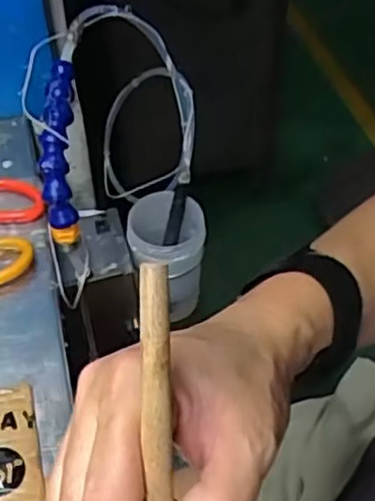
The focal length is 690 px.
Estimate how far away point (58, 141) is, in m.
0.554
